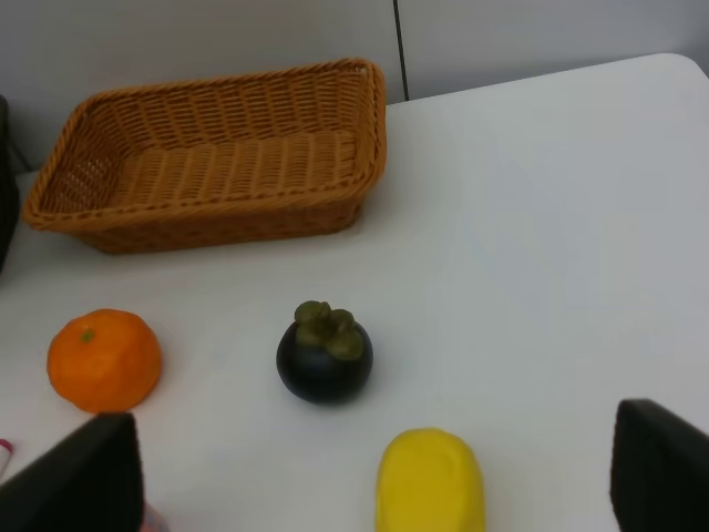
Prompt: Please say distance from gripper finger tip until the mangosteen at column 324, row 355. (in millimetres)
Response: Approximately 292 millimetres.

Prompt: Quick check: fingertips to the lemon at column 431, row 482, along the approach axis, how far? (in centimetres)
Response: Approximately 16.6 centimetres.

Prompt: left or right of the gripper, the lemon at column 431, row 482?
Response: Right.

